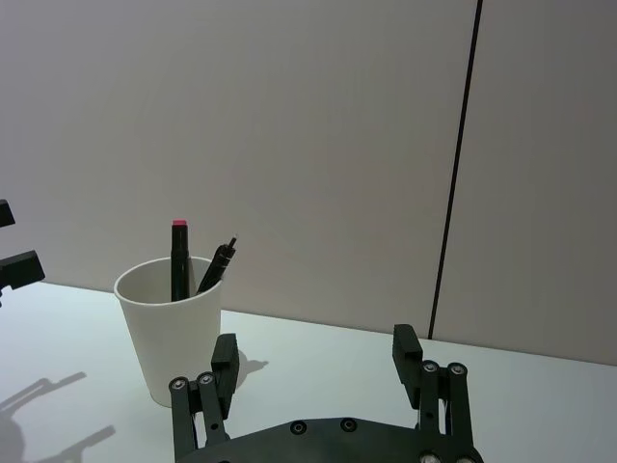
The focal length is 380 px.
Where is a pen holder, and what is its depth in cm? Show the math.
Pixel: (174, 327)
Endpoints: (133, 343), (221, 312)
Size in the image = √((221 − 133)² + (343 − 312)²) = 93 px
Actual size ≈ 7.3 cm
Depth = focal length × actual size / size in the image = 380 × 7.3 / 93 = 29.8 cm
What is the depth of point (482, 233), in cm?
38.6
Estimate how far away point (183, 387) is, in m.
0.14
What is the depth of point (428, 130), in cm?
36.4
